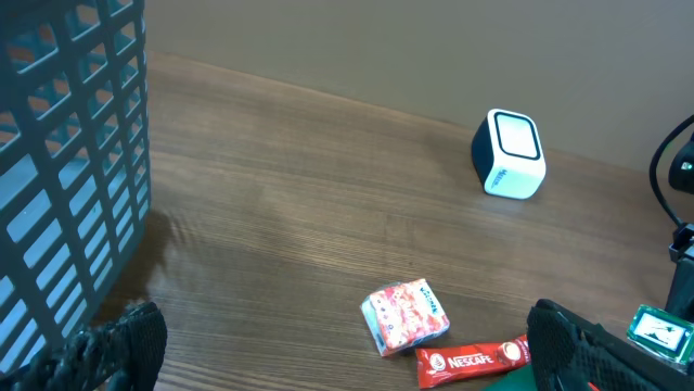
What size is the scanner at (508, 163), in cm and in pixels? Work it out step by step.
Actual size ~ 13.9 cm
Edge pixels: (508, 111), (508, 197)
Size in the image = 197 - 111 = 86 px
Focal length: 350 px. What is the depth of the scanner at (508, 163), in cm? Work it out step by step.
Depth = focal length * actual size / size in the image = 350 * 13.9 / 86 = 56.6 cm
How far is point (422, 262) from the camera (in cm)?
42.1
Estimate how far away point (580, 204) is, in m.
0.588
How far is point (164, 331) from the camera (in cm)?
9.3
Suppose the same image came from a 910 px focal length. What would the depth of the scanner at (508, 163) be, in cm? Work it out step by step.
Depth = focal length * actual size / size in the image = 910 * 13.9 / 86 = 147.1 cm
